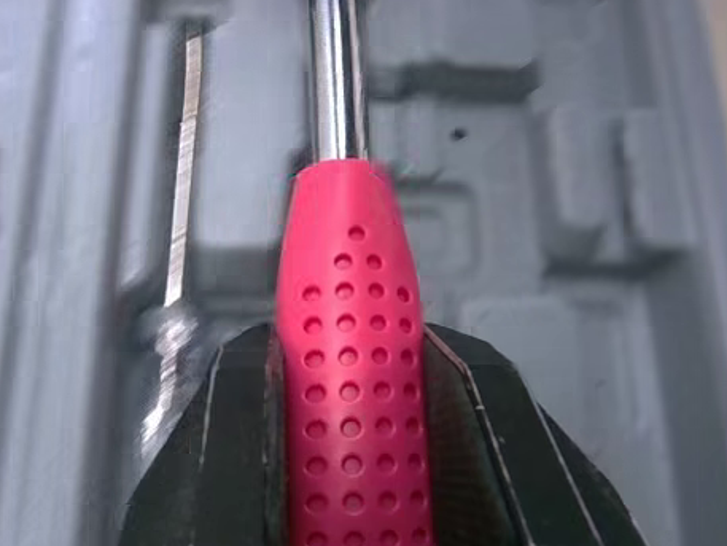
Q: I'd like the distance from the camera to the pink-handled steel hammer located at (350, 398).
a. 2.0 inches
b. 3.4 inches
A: b
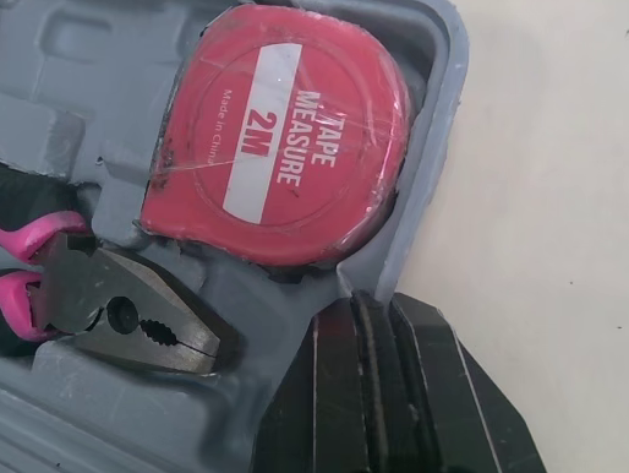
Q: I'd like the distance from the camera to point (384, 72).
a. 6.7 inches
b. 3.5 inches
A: b
